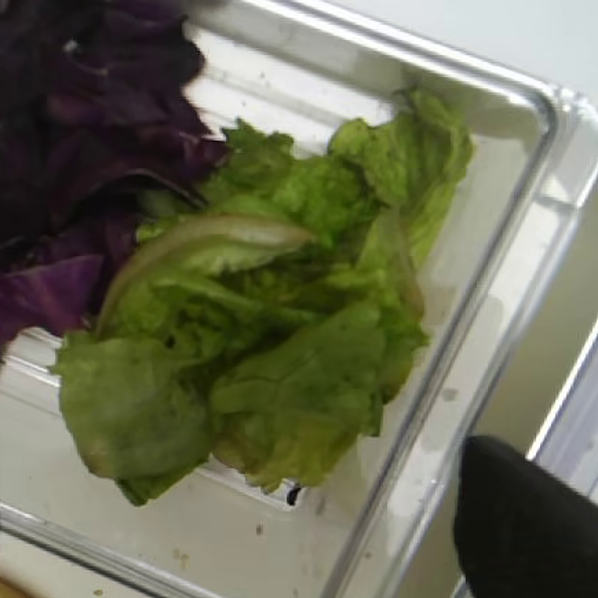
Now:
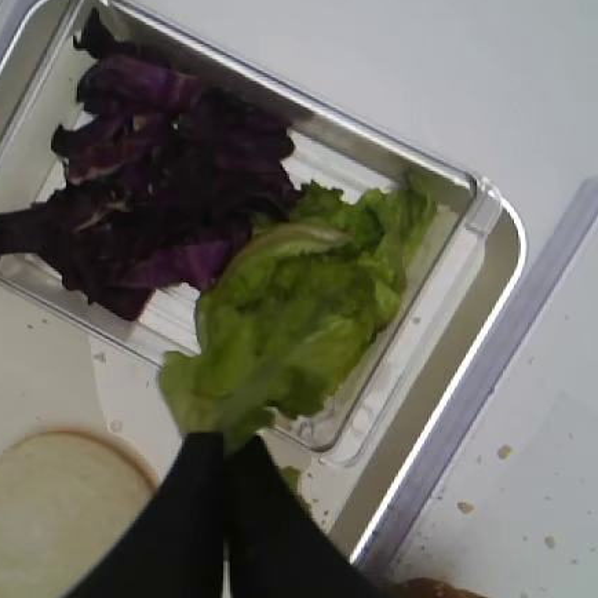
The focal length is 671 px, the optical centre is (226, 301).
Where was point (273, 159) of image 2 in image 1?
[159, 91]
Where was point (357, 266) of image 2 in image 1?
[328, 288]
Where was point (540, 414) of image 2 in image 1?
out of view
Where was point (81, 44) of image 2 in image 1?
out of view
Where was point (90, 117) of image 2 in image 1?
out of view
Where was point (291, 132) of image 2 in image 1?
[194, 32]
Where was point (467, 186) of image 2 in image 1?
[531, 108]
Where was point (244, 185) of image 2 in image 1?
[103, 154]
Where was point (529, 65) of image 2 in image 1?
out of view
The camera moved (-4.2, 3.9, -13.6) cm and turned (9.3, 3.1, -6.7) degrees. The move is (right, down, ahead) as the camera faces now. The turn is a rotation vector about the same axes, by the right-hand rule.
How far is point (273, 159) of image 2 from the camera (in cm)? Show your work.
Match in image 1: (159, 91)
Lens distortion: small
Corrected for the turn = (159, 91) rotated by (-9.3, -3.1, 6.7) degrees = (143, 197)
Parallax in x = 143 - 273 = -130 px
Pixels from centre = 143 - 226 = -83 px
Depth = (focal length * move right - pixels from centre * move ahead) / parallax = (671 * (-4.2) - (-83) * (-13.6)) / (-130) = (-2818.2 - 1128.8) / (-130) = -3947 / (-130) = 30.4 cm
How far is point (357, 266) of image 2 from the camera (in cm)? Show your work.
Match in image 1: (328, 288)
Lens distortion: small
Corrected for the turn = (328, 288) rotated by (-9.3, -3.1, 6.7) degrees = (287, 407)
Parallax in y = 407 - 266 = 141 px
Pixels from centre = 407 - 301 = 106 px
Depth = (focal length * move down - pixels from centre * move ahead) / parallax = (671 * 3.9 - 106 * (-13.6)) / 141 = (2616.9 - (-1441.6)) / 141 = 4058.5 / 141 = 28.8 cm
